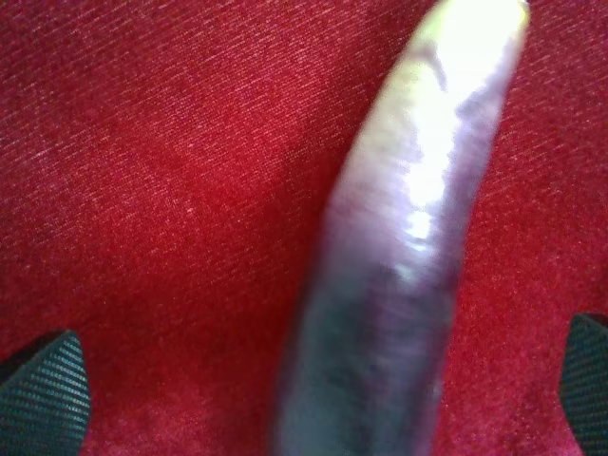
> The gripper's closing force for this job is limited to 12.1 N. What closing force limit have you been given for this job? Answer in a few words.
12.1 N
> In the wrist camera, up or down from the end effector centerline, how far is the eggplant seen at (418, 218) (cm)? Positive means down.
-1.4
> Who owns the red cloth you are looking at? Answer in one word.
Unknown
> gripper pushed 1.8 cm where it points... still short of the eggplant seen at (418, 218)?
Yes.
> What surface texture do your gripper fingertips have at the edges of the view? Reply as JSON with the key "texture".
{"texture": "ridged"}
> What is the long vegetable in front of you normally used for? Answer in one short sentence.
It is normally cooked and eaten as food.
